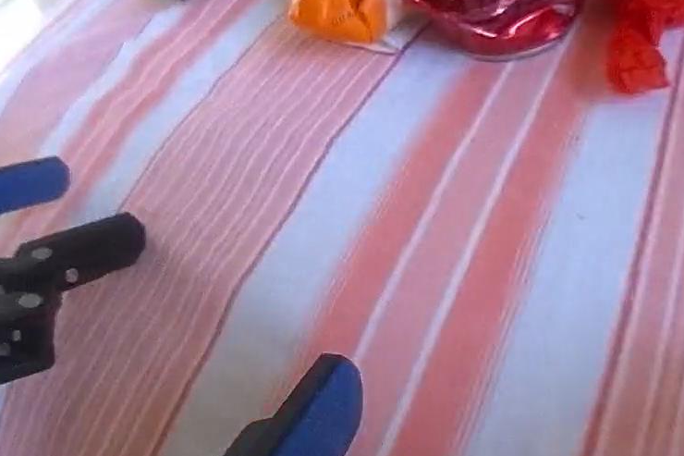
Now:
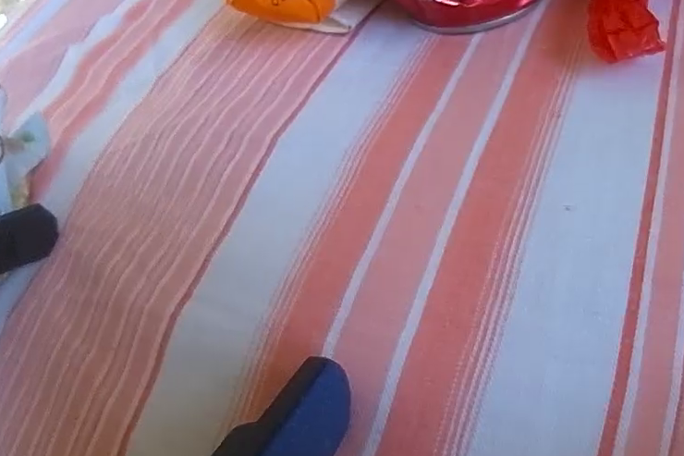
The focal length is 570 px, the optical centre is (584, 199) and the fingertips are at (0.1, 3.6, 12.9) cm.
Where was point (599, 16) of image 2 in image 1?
[616, 54]
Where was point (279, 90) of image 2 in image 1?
[333, 99]
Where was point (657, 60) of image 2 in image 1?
[664, 94]
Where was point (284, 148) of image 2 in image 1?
[339, 152]
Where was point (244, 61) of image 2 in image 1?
[299, 71]
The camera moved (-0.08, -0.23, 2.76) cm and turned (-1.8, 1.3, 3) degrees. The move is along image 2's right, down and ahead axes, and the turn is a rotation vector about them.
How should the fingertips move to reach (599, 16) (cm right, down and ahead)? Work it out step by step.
In image 1: (616, 54)
Lens distortion: too large to triangulate
Depth: about 16.4 cm
Right of the camera: about 0.4 cm
Down from the camera: about -5.5 cm
Offset = (right, down, depth) - fingertips = (0.4, -5.5, 16.4) - (0.1, 3.6, 12.9) = (0.3, -9.1, 3.5) cm
If I closed now, would that point be between the fingertips? no
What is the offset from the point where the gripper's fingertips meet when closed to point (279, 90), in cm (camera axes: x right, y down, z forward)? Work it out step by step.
In image 1: (333, 99)
Lens distortion: too large to triangulate
Depth: about 16.6 cm
Right of the camera: about -10.1 cm
Down from the camera: about -3.6 cm
Offset = (right, down, depth) - fingertips = (-10.1, -3.6, 16.6) - (0.1, 3.6, 12.9) = (-10.2, -7.2, 3.7) cm
If I closed now, would that point be between the fingertips? no
